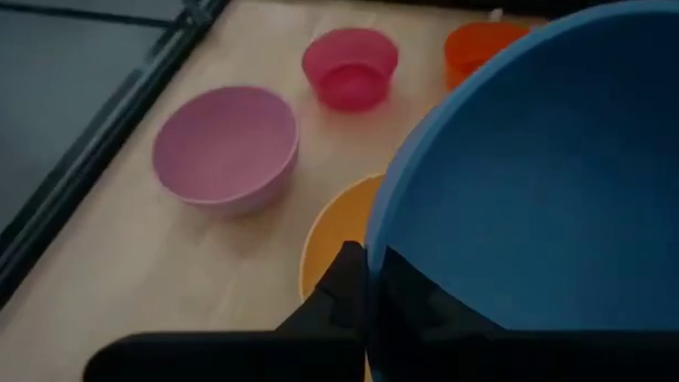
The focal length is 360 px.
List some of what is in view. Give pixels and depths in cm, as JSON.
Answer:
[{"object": "small orange-red bowl", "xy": [478, 45], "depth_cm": 45.5}]

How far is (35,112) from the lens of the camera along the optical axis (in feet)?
5.321

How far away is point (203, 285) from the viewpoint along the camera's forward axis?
348 millimetres

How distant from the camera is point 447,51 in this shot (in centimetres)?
43.6

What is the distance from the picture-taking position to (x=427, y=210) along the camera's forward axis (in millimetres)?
120

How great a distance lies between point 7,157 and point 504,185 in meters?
2.015

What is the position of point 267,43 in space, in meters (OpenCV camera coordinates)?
(-0.108, -0.222, 0.538)

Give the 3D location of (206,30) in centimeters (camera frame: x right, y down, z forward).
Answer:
(-21.0, -25.3, 56.2)

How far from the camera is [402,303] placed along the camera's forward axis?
0.070 m

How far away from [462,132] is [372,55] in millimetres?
400

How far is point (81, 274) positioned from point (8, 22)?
8.373 ft

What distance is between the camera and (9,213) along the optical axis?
1.346 meters

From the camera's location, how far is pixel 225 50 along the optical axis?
54.0 centimetres

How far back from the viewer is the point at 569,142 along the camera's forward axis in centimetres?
13.0

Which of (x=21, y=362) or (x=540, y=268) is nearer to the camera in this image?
(x=540, y=268)

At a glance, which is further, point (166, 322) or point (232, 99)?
point (232, 99)

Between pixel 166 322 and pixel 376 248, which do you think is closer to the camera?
pixel 376 248

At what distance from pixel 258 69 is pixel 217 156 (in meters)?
0.173
